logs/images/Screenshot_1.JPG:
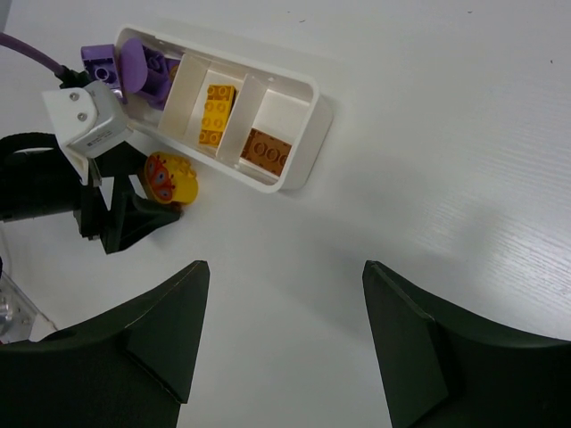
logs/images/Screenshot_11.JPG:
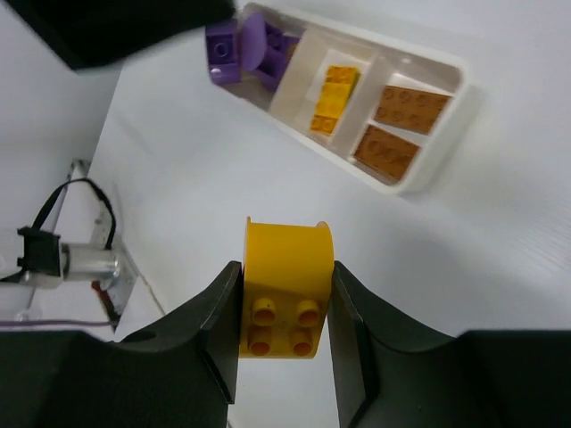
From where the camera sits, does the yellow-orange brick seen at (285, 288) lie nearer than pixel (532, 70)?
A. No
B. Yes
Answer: B
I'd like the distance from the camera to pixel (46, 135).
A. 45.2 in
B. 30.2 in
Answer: B
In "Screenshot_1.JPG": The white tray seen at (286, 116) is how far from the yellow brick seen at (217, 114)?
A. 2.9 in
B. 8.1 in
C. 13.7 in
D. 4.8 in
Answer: A
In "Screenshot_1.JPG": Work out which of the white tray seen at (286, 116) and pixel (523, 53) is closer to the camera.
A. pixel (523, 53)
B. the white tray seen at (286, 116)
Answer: A
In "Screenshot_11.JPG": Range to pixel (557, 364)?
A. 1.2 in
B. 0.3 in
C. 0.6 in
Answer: A
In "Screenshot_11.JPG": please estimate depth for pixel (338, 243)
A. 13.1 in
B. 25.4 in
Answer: A
